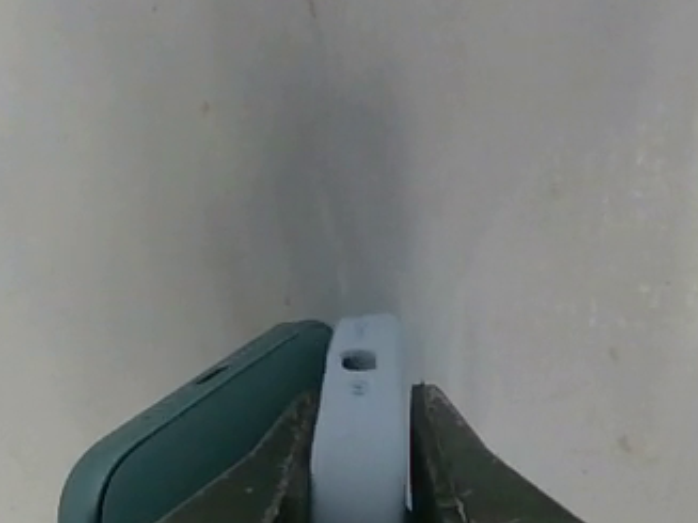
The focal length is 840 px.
Operator: which is deeper the spot at pixel x=359, y=442 or the spot at pixel x=673, y=54
Robot: Farther: the spot at pixel x=673, y=54
Operator: The spot at pixel x=694, y=184 closer than 8 centimetres to the lens? True or false?
Robot: False
Operator: what depth is the spot at pixel x=639, y=485 at
Robot: Looks like 16.9 centimetres.
Operator: How far into the scene is the spot at pixel x=280, y=387, counting from the camera?
Robot: About 15.2 centimetres.
Operator: Estimate the distance from the camera to the spot at pixel x=543, y=195.
Robot: Around 15.6 centimetres.
Operator: What's the z-distance of the spot at pixel x=534, y=120 from the camera?
Robot: Looks like 15.3 centimetres.
